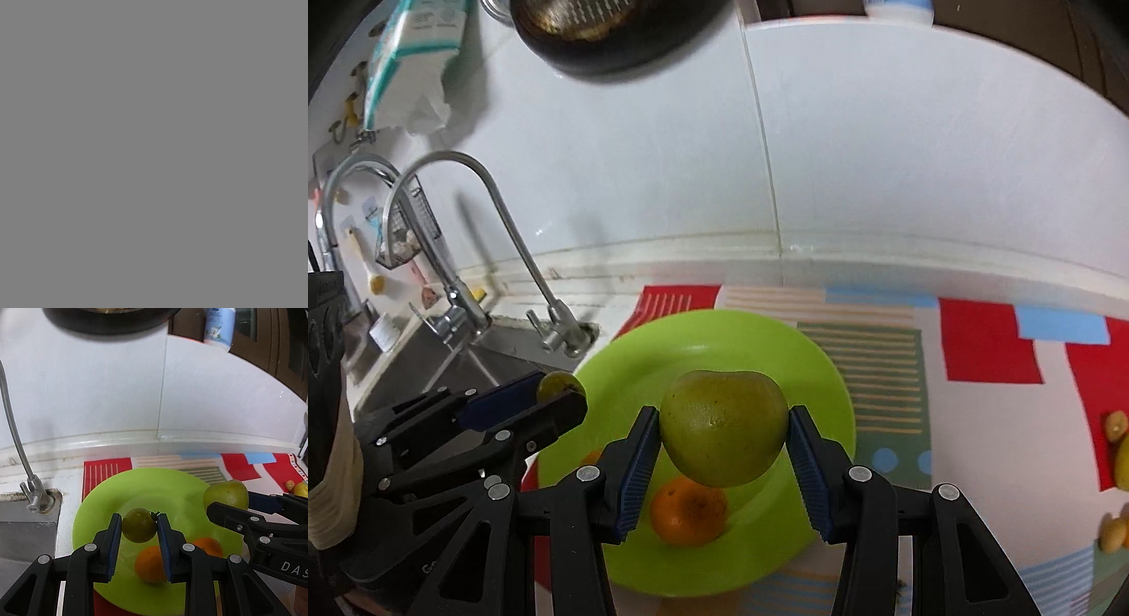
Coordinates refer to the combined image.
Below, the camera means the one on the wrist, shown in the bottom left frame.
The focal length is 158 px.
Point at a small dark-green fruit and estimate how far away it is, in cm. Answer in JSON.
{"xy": [140, 527], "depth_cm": 11.4}
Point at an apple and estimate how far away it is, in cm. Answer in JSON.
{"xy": [227, 493], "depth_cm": 13.4}
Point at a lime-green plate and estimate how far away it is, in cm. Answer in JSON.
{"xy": [156, 486], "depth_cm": 24.9}
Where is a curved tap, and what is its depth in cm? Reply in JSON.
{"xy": [10, 416], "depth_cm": 13.1}
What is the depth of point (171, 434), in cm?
31.1
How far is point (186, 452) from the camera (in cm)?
32.4
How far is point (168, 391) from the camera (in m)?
0.249
